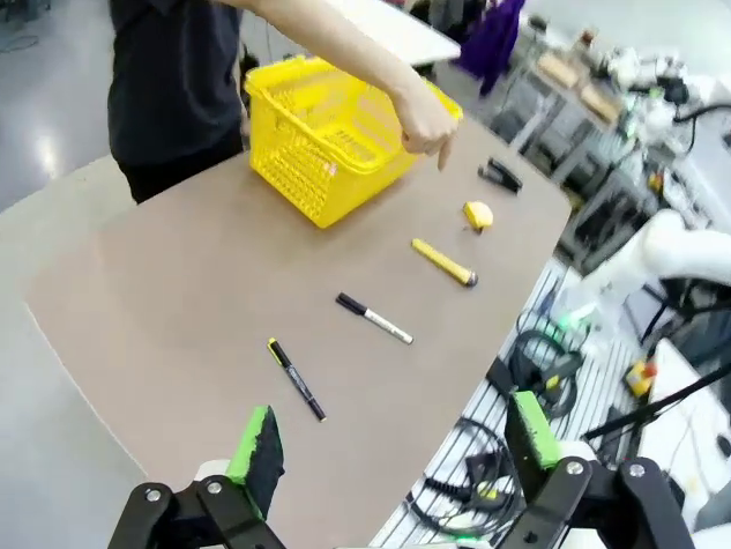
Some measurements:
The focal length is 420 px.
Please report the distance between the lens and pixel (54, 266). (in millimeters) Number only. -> 492
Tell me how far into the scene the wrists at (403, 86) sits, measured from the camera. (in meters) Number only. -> 0.512
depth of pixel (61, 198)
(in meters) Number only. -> 1.462
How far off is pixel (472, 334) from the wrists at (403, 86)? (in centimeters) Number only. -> 42.7
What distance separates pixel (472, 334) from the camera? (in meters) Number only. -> 0.709
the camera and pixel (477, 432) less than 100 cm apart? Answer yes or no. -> Yes.
